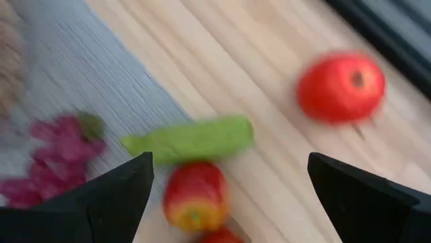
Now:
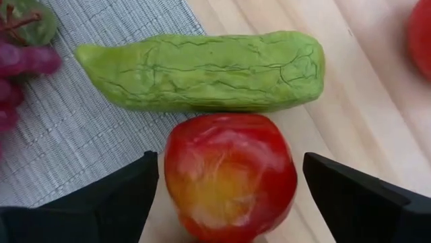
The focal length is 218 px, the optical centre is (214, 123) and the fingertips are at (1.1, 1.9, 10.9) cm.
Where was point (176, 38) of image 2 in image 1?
[176, 127]
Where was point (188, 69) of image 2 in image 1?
[182, 141]
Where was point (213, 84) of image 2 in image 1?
[195, 146]
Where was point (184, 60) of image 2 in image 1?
[180, 137]
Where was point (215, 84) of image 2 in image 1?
[196, 146]
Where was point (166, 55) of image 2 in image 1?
[170, 136]
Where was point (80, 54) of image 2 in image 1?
[123, 142]
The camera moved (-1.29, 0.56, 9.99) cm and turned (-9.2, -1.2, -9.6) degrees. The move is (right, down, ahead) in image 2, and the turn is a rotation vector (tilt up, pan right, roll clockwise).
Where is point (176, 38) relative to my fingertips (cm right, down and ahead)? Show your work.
Match in image 1: (176, 127)
Lens distortion: small
With the camera's turn undone = (176, 127) rotated by (9.2, 1.2, 9.6) degrees = (183, 86)
Disparity in y = 86 - 38 = 48 px
Pixels from centre = 86 - 123 = -37 px
Depth = (focal length * move down - pixels from centre * move ahead) / disparity = (218 * 0.56 - (-37) * 9.99) / 48 = (122.08 - (-369.63)) / 48 = 491.71 / 48 = 10.2 cm
Right of the camera = (x - centre x) * depth / focal length = (176 - 214) * 10.2 / 218 = -1.8 cm
Down from the camera = (y - centre y) * depth / focal length = (38 - 123) * 10.2 / 218 = -4.0 cm
Offset = (right, down, depth) - fingertips = (-1.8, -4.0, 10.2) - (1.1, 1.9, 10.9) = (-2.9, -5.9, -0.7) cm
Between the fingers? no
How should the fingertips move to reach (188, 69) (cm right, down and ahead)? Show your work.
Match in image 1: (182, 141)
Lens distortion: small
With the camera's turn undone = (182, 141) rotated by (9.2, 1.2, 9.6) degrees = (187, 101)
Disparity in y = 101 - 69 = 32 px
Pixels from centre = 101 - 123 = -22 px
Depth = (focal length * move down - pixels from centre * move ahead) / disparity = (218 * 0.56 - (-22) * 9.99) / 32 = (122.08 - (-219.78)) / 32 = 341.86 / 32 = 10.7 cm
Right of the camera = (x - centre x) * depth / focal length = (188 - 214) * 10.7 / 218 = -1.3 cm
Down from the camera = (y - centre y) * depth / focal length = (69 - 123) * 10.7 / 218 = -2.7 cm
Offset = (right, down, depth) - fingertips = (-1.3, -2.7, 10.7) - (1.1, 1.9, 10.9) = (-2.4, -4.6, -0.2) cm
Between the fingers? no
